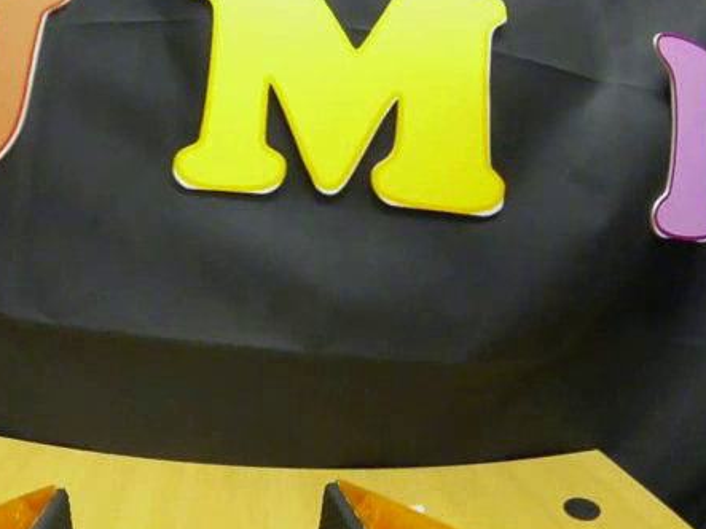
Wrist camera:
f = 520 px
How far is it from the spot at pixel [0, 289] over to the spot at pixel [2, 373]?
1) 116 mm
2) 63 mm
1)
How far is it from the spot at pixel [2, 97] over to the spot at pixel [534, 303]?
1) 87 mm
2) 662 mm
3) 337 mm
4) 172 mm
2)
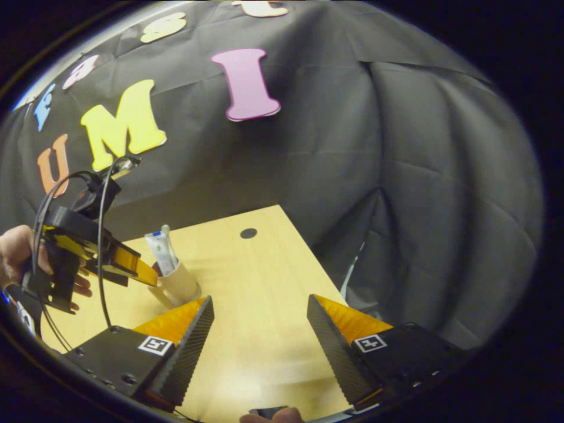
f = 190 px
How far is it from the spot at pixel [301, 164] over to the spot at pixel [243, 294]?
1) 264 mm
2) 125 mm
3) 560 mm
3)
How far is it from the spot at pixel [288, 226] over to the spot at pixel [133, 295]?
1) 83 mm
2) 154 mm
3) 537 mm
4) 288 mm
3)
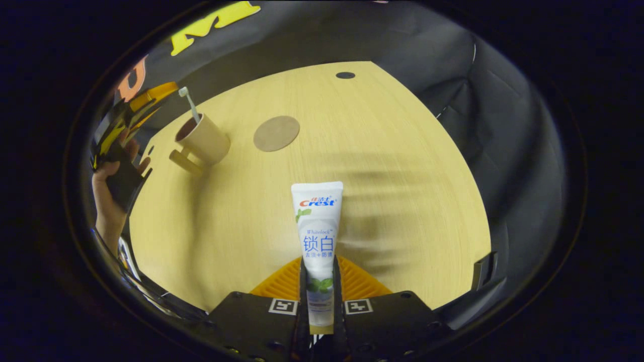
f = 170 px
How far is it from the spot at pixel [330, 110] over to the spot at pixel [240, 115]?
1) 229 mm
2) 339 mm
1)
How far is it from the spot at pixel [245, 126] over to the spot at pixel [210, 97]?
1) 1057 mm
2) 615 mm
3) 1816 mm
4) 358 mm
4)
